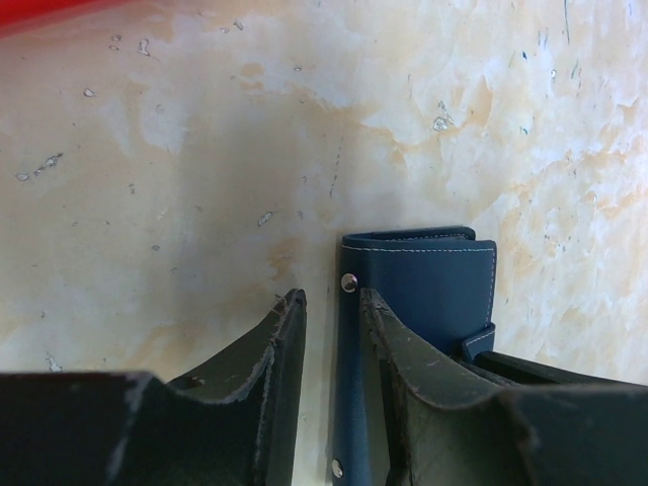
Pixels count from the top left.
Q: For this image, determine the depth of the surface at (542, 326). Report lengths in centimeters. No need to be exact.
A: The camera is 25 centimeters from the surface at (542, 326).
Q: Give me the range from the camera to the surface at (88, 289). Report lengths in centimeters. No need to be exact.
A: About 12 centimeters.
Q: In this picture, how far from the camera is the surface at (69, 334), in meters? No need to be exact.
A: 0.12 meters or so.
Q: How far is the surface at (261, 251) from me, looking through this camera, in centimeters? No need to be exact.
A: That's 14 centimeters.
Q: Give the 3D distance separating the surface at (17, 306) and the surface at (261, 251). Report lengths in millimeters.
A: It comes to 67 millimeters.
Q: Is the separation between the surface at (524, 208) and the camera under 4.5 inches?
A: no
